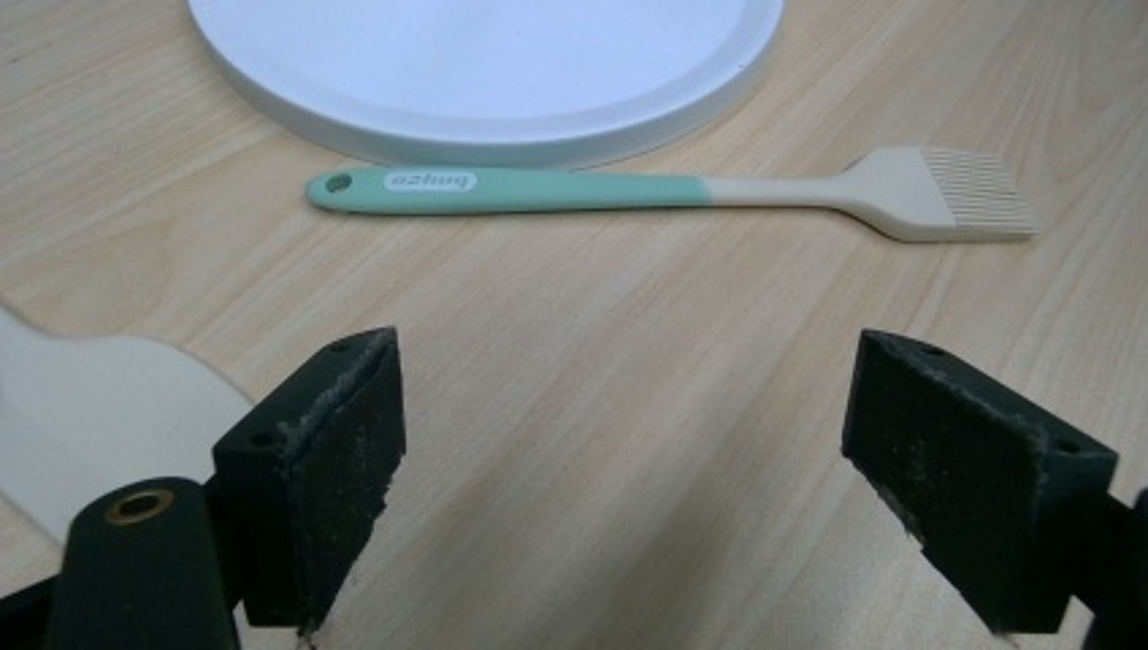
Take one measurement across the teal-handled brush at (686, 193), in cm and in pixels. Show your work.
True size ≈ 20.2 cm
Edge pixels: (307, 193), (1016, 193)
Size in the image = 1016 - 307 = 709 px
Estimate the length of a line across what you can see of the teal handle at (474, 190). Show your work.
True size ≈ 10.8 cm
Edge pixels: (307, 190), (705, 190)
Size in the image = 705 - 307 = 398 px
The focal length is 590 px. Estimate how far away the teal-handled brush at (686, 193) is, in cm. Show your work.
Distance from the camera = focal length × true size / size in the image = 590 × 20.2 / 709 = 16.8 cm
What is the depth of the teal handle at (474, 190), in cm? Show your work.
Distance from the camera = focal length × true size / size in the image = 590 × 10.8 / 398 = 16.0 cm
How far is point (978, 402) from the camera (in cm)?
6.3
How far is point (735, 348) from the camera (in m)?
0.15
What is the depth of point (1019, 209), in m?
0.17
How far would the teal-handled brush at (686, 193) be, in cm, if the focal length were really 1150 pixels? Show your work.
Distance from the camera = focal length × true size / size in the image = 1150 × 20.2 / 709 = 32.8 cm
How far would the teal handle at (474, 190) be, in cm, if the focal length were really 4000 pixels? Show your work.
Distance from the camera = focal length × true size / size in the image = 4000 × 10.8 / 398 = 108.5 cm
